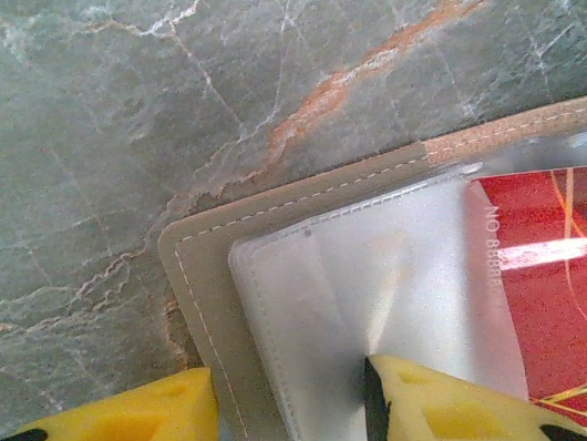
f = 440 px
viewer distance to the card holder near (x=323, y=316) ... 8.9 cm
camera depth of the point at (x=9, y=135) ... 7.9 cm
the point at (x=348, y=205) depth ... 8.6 cm
